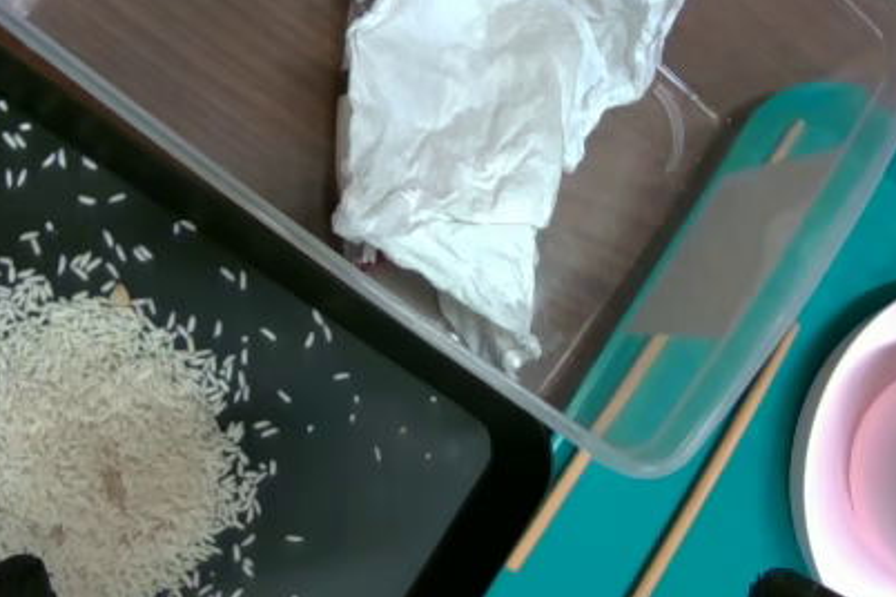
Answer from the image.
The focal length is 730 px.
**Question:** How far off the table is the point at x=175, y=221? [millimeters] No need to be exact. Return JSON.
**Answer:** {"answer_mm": 0}

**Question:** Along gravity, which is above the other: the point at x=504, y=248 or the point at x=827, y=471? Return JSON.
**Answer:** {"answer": "point at x=504, y=248"}

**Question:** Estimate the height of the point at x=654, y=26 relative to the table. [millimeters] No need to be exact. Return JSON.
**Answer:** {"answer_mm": 31}

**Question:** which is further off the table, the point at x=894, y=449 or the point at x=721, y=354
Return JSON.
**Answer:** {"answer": "point at x=721, y=354"}

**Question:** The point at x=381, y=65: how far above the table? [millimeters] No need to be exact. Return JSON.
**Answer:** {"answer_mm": 53}

